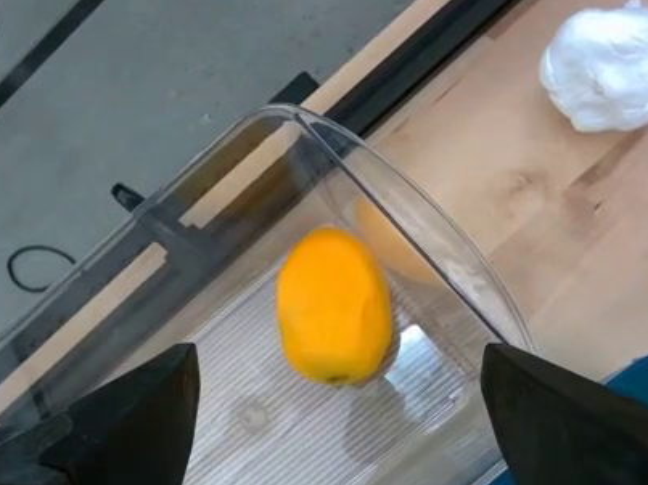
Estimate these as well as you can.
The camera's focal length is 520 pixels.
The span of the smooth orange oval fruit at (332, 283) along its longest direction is 7.1 cm.
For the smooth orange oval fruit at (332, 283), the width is 5.0 cm.
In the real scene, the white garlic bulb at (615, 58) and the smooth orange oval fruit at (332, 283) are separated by 15.8 cm, point to point.
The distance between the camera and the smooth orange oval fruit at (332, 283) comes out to 23.1 cm.
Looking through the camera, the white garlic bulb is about 22.6 cm away.
